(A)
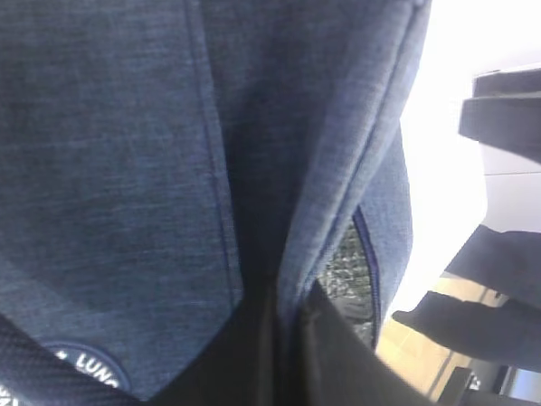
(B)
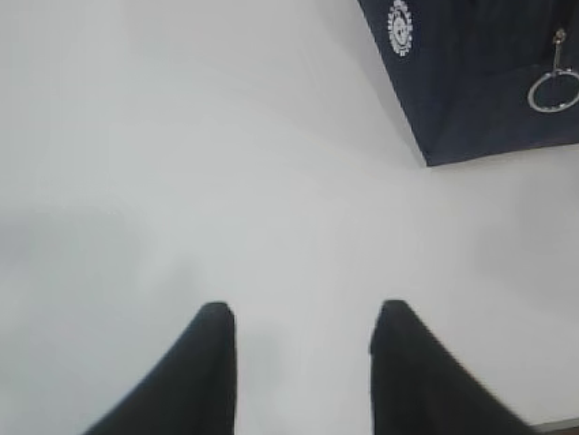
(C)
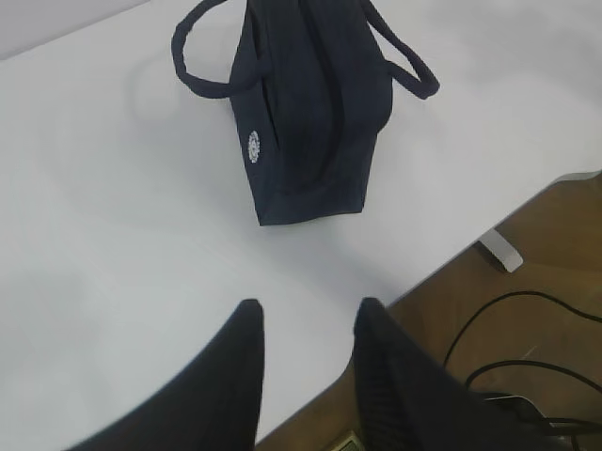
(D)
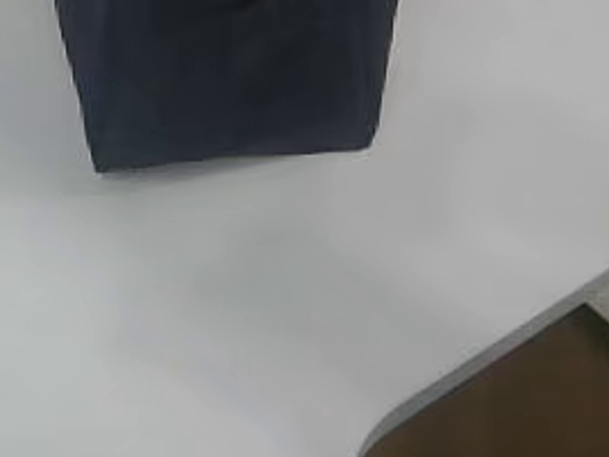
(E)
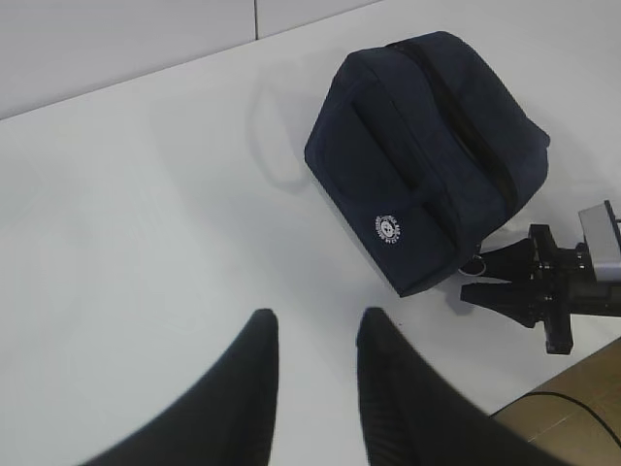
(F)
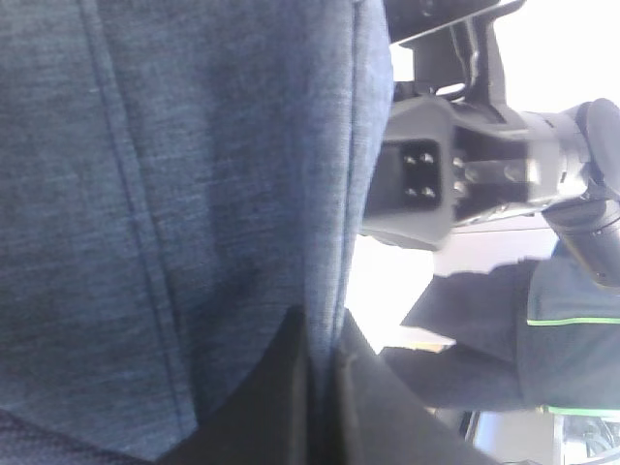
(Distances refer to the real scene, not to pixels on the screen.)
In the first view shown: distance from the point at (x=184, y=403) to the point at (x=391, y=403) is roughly 2.9 cm
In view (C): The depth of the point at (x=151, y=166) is 54.9 cm.
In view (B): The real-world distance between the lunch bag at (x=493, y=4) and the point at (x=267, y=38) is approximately 22.9 cm.
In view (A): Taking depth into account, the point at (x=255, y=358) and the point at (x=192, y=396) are 1.4 cm apart.
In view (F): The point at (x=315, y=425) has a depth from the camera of 9.4 cm.
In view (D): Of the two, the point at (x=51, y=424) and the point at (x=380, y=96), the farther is the point at (x=380, y=96).
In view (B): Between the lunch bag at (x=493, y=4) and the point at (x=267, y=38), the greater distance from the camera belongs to the point at (x=267, y=38).
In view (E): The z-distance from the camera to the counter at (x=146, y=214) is 57.4 cm.
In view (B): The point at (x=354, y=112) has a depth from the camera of 46.6 cm.
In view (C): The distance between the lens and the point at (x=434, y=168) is 55.8 cm.
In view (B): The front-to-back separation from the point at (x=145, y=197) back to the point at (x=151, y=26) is 9.4 cm.
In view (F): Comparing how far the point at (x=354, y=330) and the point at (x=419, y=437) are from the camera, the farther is the point at (x=354, y=330).
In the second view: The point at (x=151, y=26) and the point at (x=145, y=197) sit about 17.1 cm from each other.
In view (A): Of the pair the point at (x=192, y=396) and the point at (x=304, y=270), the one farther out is the point at (x=304, y=270).
